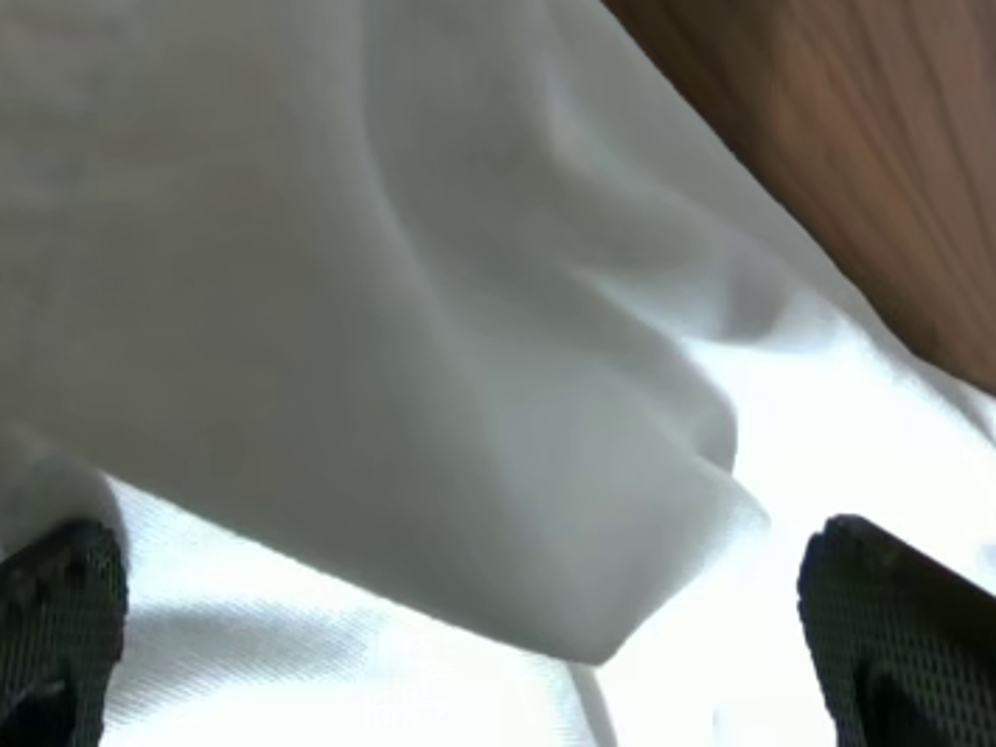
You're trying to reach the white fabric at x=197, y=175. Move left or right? left
